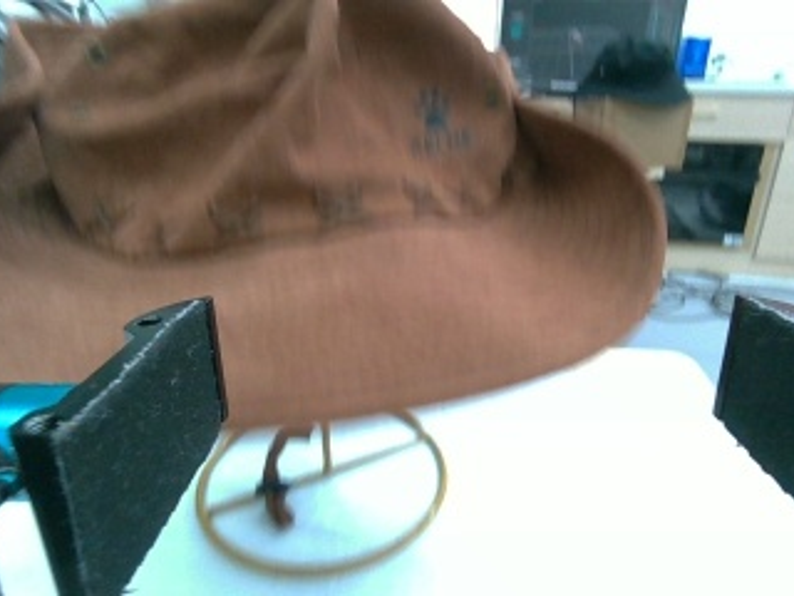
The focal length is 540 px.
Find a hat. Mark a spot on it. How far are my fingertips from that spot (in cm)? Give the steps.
Where the fingertips would meet: at (454, 328), depth ≈ 11.2 cm
Hat: at (633, 75), depth ≈ 134.8 cm
Ahead = object depth - fingertip depth = 134.8 - 11.2 = 123.6 cm
Right of the fingertips ≈ 55.0 cm
Down from the fingertips ≈ -56.2 cm
Straight-line distance = √(ahead² + right² + down²) = √(123.6² + 55.0² + (-56.2)²) = 146.5 cm
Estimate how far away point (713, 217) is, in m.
2.454
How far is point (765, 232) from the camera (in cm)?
238.0
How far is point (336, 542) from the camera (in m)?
0.304
